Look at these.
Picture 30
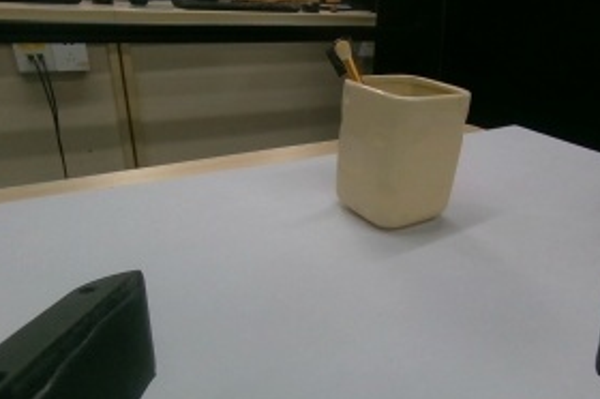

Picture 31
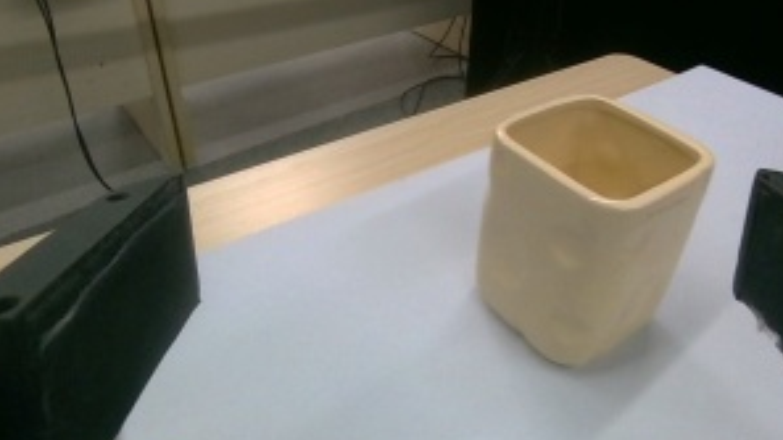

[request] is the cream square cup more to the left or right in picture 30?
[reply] right
